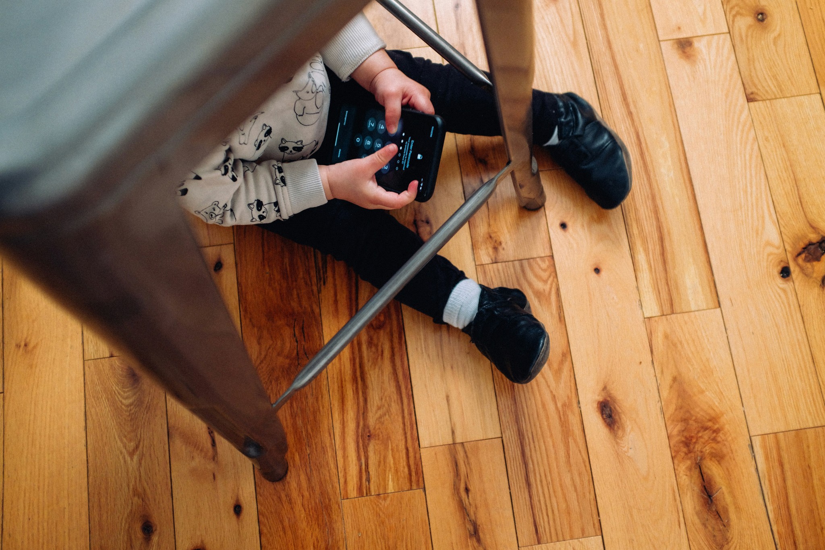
estimated depth of the black leather shoe at pixel (590, 151): 727 mm
the smartphone distance to camera: 646 mm
the smartphone span across: 66 mm
real distance the smartphone at pixel (408, 141) to the black leather shoe at pixel (590, 151): 185 mm
the black leather shoe at pixel (590, 151)_width: 59 mm
